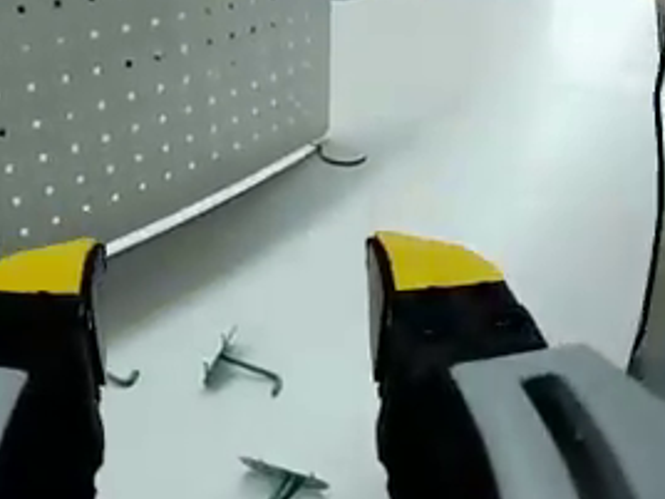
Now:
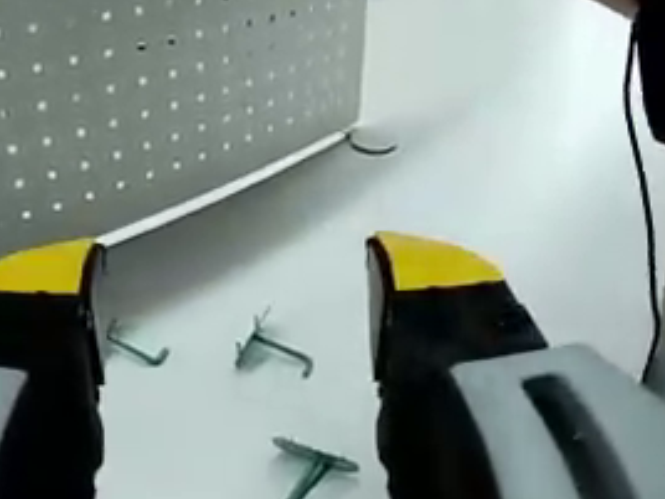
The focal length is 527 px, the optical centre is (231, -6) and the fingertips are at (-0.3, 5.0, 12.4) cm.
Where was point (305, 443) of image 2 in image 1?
[273, 462]
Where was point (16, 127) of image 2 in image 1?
out of view
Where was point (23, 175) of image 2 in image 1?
out of view
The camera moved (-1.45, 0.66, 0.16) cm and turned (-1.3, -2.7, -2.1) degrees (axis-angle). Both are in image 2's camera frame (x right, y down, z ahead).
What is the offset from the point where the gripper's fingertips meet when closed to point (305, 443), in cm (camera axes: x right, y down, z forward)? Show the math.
Same point in image 1: (273, 462)
Lens distortion: too large to triangulate
Estimated depth ~ 19.1 cm
Right of the camera ~ 3.7 cm
Down from the camera ~ 22.6 cm
Offset = (right, down, depth) - fingertips = (3.7, 22.6, 19.1) - (-0.3, 5.0, 12.4) = (4.0, 17.6, 6.7) cm
Would the fingertips close on that exact spot? no
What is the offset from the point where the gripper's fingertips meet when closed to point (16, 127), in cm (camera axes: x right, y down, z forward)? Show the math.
Same point in image 1: out of view, so can't triangulate
Estimated depth ~ 30.7 cm
Right of the camera ~ -13.7 cm
Down from the camera ~ 8.4 cm
Offset = (right, down, depth) - fingertips = (-13.7, 8.4, 30.7) - (-0.3, 5.0, 12.4) = (-13.4, 3.4, 18.3) cm
Would the fingertips close on that exact spot? no
